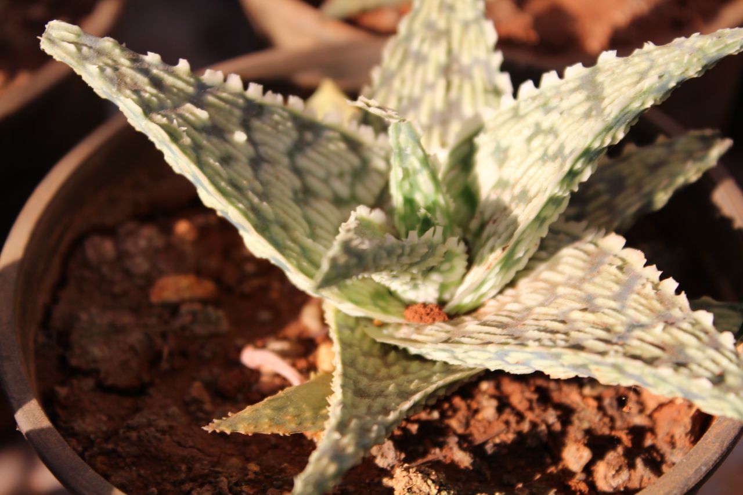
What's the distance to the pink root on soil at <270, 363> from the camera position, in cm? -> 20.4 centimetres
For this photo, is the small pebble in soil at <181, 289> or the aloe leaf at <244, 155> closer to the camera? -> the aloe leaf
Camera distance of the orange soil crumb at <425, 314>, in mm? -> 186 millimetres
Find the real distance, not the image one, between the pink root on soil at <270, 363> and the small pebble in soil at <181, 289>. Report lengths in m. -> 0.024 metres
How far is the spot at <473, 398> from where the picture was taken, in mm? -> 196 millimetres
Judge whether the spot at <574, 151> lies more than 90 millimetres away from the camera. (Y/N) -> Y
